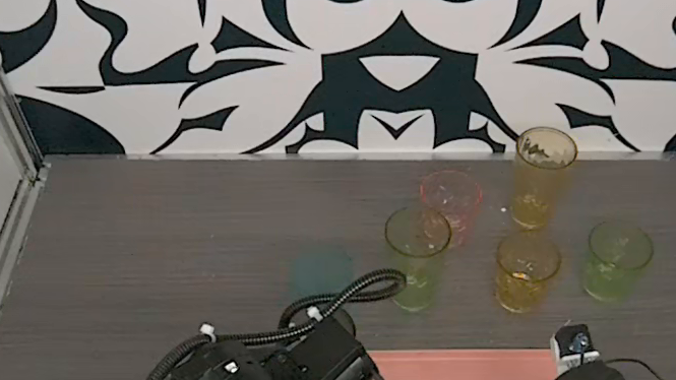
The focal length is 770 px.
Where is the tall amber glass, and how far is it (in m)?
(541, 178), 1.118 m
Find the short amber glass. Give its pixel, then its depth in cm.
(524, 270), 107.8 cm
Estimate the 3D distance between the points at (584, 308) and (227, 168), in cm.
59.5
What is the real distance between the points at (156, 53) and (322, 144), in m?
0.296
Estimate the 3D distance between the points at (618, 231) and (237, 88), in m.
0.601
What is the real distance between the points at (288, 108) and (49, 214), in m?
0.414
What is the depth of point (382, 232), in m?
0.968
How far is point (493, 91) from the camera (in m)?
1.206
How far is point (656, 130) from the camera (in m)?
1.265
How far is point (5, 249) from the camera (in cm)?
119.7
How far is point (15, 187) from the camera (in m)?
1.276
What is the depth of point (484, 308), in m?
1.074
